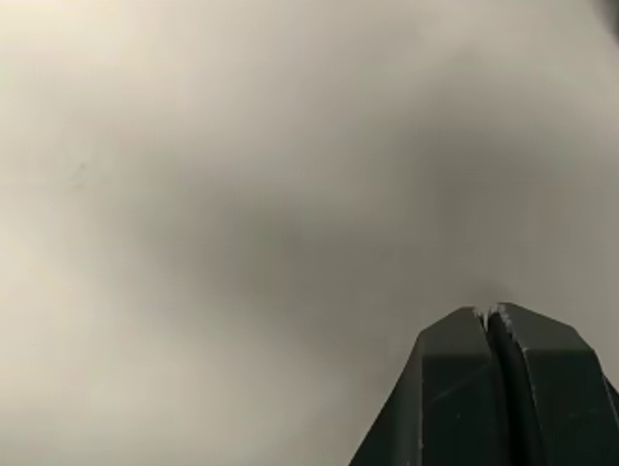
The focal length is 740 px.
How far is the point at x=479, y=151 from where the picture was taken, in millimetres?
~120 mm
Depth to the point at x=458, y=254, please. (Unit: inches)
~4.4 in
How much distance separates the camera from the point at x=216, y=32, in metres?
~0.131 m
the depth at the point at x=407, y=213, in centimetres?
~11.6 cm
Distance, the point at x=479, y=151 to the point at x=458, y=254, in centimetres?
~1.9 cm
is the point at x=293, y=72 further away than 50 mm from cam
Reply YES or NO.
YES
